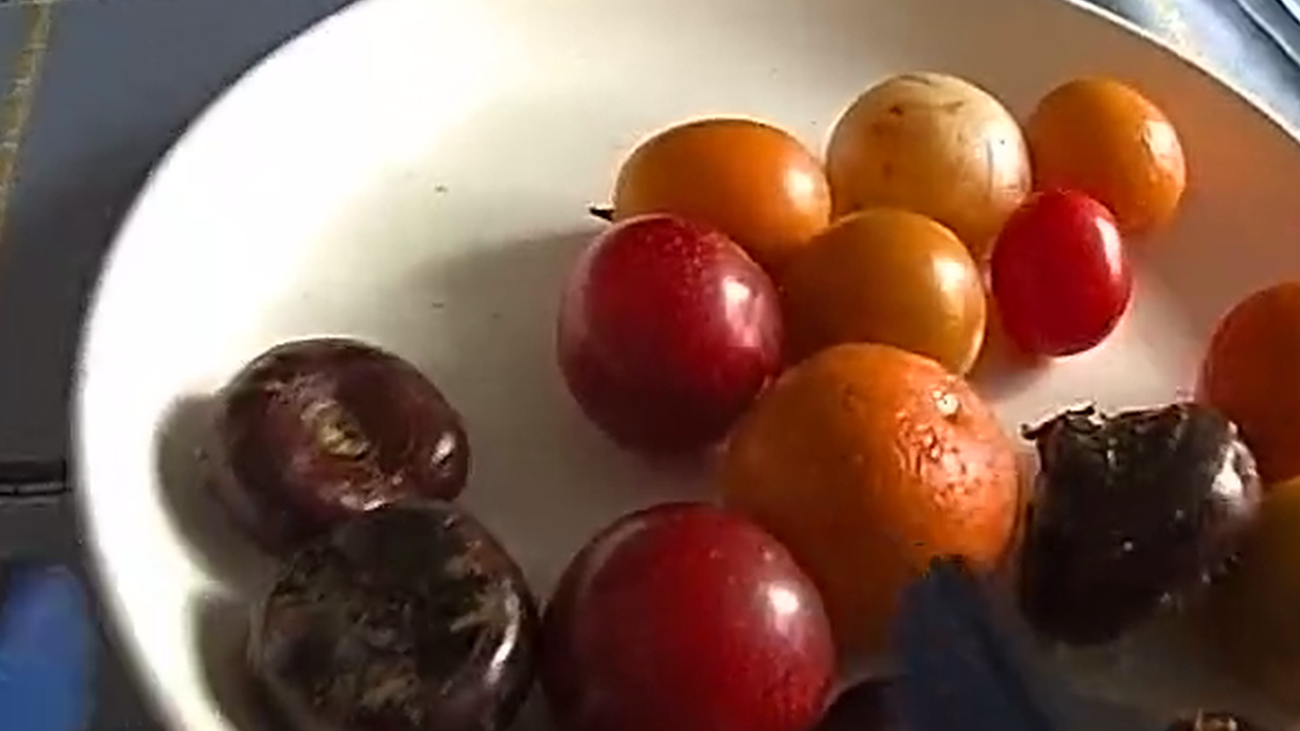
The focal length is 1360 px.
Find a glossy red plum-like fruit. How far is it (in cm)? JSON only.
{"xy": [691, 641], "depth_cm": 16.9}
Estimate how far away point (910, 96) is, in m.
0.262
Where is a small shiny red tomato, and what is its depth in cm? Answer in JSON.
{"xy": [1058, 268], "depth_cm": 24.3}
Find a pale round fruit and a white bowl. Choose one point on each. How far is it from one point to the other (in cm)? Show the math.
Pale round fruit: pixel (923, 155), depth ≈ 25.5 cm
White bowl: pixel (285, 195), depth ≈ 26.1 cm
Offset in the image plane ≈ 12.4 cm
Depth offset = 26.1 − 25.5 = 0.6 cm
Total distance = √(offset in the image plane² + depth offset²) = √(12.4² + 0.6²) = 12.4 cm
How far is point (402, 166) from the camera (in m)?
0.279
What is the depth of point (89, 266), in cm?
28.0
